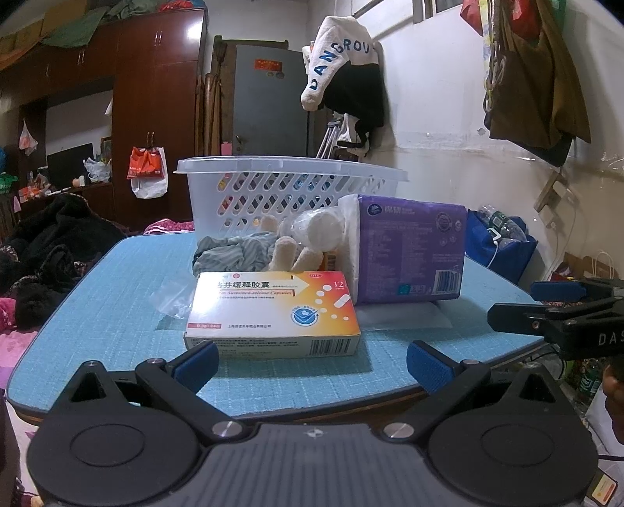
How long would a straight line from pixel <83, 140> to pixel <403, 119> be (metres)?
3.0
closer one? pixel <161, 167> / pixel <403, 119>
pixel <403, 119>
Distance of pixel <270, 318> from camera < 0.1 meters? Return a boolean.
False
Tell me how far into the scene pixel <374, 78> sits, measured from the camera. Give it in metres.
1.3
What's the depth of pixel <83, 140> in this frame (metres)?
2.0
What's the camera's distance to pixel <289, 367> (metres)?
0.2
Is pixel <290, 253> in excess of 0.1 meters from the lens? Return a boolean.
True
